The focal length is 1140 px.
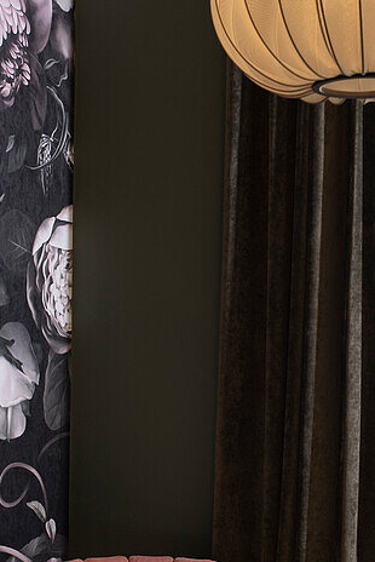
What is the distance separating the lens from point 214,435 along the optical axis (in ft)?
12.3

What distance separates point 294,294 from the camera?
3550 millimetres

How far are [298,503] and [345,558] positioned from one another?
9.2 inches

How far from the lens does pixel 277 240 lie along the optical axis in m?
3.59

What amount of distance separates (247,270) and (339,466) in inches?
27.7

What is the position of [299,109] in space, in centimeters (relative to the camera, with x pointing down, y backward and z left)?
(-53, -360, -35)

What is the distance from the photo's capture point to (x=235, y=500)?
3606 mm

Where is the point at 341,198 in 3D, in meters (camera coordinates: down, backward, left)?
(-0.26, -3.55, -0.48)

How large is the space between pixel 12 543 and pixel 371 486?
118cm

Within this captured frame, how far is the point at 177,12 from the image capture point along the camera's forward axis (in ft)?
13.0

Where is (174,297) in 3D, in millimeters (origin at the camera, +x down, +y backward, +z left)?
(57, -3880, 42)

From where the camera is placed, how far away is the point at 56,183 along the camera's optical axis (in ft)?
13.1

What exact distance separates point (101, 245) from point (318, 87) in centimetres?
221

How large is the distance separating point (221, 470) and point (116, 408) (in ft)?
1.68

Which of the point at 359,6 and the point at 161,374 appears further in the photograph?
the point at 161,374

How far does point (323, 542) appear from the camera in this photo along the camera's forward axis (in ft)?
11.2

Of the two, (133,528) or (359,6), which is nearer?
(359,6)

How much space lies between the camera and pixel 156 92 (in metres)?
3.97

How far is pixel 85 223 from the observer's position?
4.06 meters

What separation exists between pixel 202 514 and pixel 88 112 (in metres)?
1.45
